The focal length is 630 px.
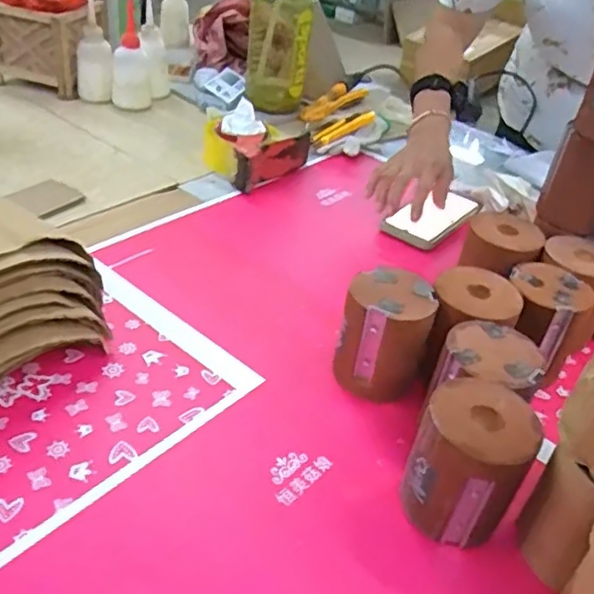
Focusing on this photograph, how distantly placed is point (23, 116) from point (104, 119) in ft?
0.409

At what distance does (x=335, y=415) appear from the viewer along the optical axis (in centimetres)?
55.2

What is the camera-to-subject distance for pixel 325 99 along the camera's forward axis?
1.097m

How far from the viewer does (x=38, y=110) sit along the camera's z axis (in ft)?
3.326

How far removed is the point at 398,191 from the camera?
80.9 cm

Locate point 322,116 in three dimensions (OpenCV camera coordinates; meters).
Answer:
(0.043, -0.307, 1.066)

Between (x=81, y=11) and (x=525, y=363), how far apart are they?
2.817ft

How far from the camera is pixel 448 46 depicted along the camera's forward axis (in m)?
0.909

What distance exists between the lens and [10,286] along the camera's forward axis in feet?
1.639

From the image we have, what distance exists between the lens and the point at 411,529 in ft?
1.538

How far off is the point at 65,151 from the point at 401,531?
2.304 feet

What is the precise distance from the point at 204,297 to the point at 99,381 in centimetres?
21.7

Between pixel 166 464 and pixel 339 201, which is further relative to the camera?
pixel 339 201

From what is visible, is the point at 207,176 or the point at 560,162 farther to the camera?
the point at 207,176

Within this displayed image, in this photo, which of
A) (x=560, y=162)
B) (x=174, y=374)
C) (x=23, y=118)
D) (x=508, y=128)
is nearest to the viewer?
(x=174, y=374)

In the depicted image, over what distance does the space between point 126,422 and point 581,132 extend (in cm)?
51.0

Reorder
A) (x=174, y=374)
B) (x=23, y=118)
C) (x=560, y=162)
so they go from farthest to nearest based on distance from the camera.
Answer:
(x=23, y=118)
(x=560, y=162)
(x=174, y=374)

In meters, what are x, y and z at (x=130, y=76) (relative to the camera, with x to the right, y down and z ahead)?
(-0.273, -0.360, 1.024)

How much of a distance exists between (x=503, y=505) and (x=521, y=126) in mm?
781

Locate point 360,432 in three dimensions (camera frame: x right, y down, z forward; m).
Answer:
(0.054, 0.117, 0.539)

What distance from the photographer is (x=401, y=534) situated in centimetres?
46.7

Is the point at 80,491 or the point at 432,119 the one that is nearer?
the point at 80,491

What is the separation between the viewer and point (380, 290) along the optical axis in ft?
1.824
